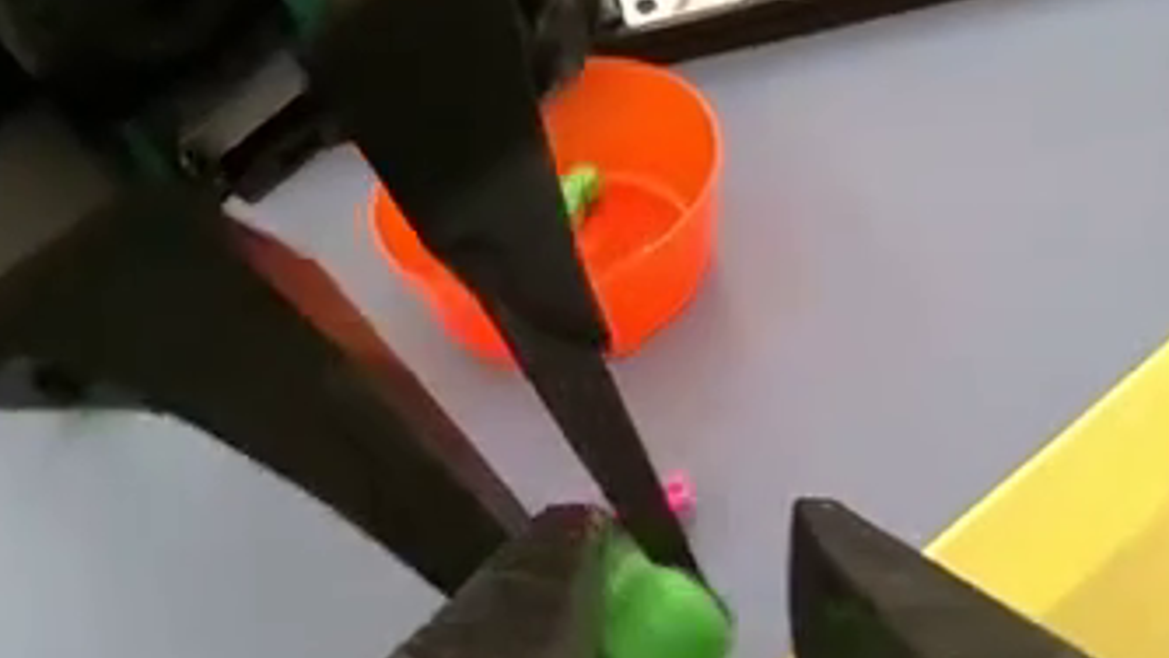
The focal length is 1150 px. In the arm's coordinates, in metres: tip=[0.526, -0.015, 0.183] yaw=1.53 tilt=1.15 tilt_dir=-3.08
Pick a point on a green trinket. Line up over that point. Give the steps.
Green trinket: pixel (656, 642)
Spot straight below the gripper: (708, 649)
Gap right in the image ≈ -0.005 m
Gap up in the image ≈ 0.002 m
Image right, in the arm's axes = (cos(yaw), sin(yaw)) = (cos(1.53), sin(1.53)) = (0.041, 0.999)
Image up, in the arm's axes = (-sin(yaw), cos(yaw)) = (-0.999, 0.041)
Move = gap right * image right + gap up * image up = -0.005 * (0.041, 0.999) + 0.002 * (-0.999, 0.041) = (-0.002, -0.005) m
Target = tip + move = (0.526, -0.015) + (-0.002, -0.005) = (0.524, -0.020) m
Length of the move = sqrt((-0.002)^2 + (-0.005)^2) = 0.005 m
Lined up to begin with (within 0.02 m)? 0.005 < 0.02, so yes
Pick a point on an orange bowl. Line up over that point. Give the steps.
Orange bowl: pixel (656, 281)
Spot straight below the gripper: (708, 649)
Gap right in the image ≈ -0.018 m
Gap up in the image ≈ 0.209 m
Image right, in the arm's axes = (cos(yaw), sin(yaw)) = (cos(1.53), sin(1.53)) = (0.041, 0.999)
Image up, in the arm's axes = (-sin(yaw), cos(yaw)) = (-0.999, 0.041)
Move = gap right * image right + gap up * image up = -0.018 * (0.041, 0.999) + 0.209 * (-0.999, 0.041) = (-0.210, -0.009) m
Target = tip + move = (0.526, -0.015) + (-0.210, -0.009) = (0.316, -0.024) m
Length of the move = sqrt((-0.210)^2 + (-0.009)^2) = 0.210 m
Lined up to begin with (within 0.02 m)? 0.210 >= 0.02, so no
